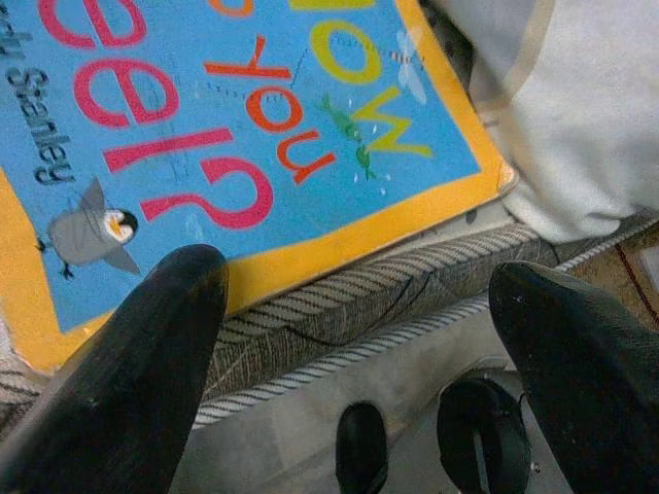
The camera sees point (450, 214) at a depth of 15.5 cm.
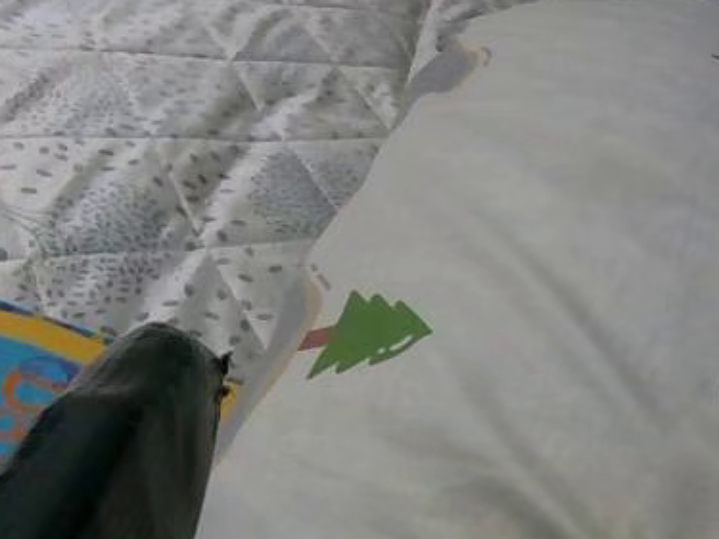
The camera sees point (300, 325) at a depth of 30.9 cm.
